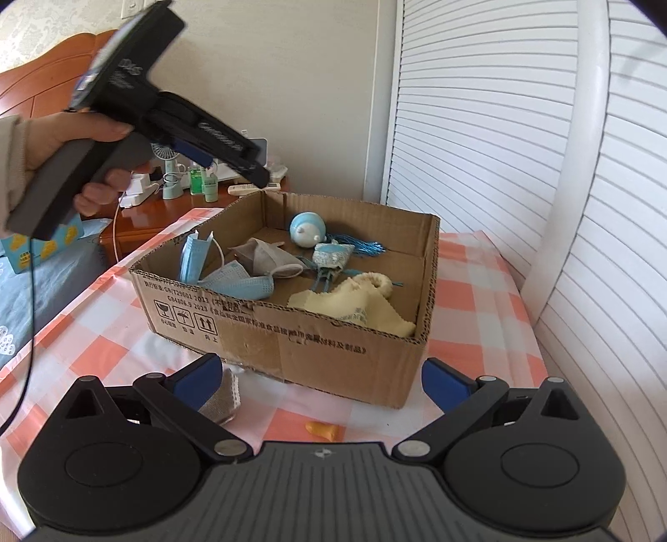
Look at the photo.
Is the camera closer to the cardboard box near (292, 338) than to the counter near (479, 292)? Yes.
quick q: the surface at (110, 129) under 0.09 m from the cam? No.
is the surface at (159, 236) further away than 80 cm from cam No.
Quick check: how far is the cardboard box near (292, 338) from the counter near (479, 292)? Roughly 26.1 cm in a straight line.
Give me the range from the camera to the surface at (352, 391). The camera is 22.4 cm from the surface at (352, 391).
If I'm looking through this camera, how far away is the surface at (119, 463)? Somewhere near 4.1 cm.
